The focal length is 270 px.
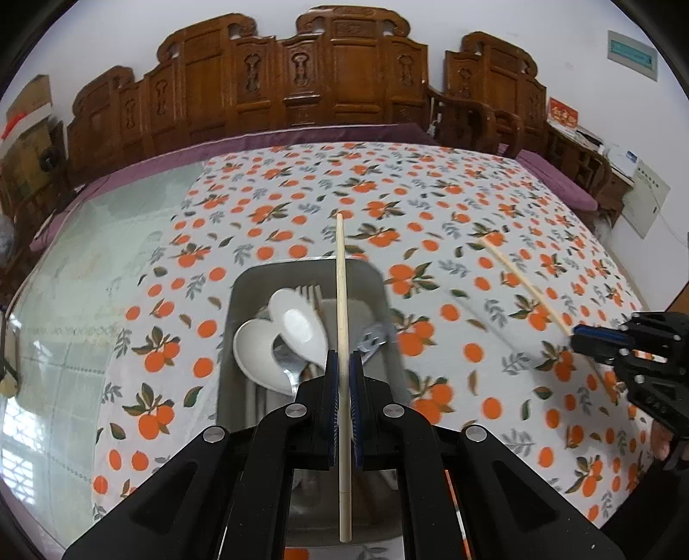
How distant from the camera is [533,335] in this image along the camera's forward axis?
236 millimetres

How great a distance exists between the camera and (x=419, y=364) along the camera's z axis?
22.0 centimetres

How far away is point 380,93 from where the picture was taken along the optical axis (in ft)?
3.139

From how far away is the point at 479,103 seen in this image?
23.46 inches

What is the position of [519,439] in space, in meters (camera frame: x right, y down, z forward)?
(0.154, 0.128, 0.168)

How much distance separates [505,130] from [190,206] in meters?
1.071

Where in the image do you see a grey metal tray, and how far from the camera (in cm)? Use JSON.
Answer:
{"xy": [241, 293], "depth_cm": 21.2}

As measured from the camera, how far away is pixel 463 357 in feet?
0.734

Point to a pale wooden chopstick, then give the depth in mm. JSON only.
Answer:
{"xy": [342, 302], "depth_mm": 146}

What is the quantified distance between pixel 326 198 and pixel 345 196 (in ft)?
0.098

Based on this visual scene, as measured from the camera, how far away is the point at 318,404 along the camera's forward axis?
82mm

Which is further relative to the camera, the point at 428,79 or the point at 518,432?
the point at 428,79

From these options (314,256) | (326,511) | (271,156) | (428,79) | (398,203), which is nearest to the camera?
(326,511)

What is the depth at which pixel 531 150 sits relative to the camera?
1095 mm

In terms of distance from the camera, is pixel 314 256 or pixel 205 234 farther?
pixel 205 234

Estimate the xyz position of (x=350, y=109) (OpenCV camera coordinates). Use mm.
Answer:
(30, -834, 996)

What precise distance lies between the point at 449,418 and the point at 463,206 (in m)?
0.335

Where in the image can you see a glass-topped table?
[86,267]

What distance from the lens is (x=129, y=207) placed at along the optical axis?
41.7 cm

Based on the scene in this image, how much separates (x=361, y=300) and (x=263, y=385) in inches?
4.85
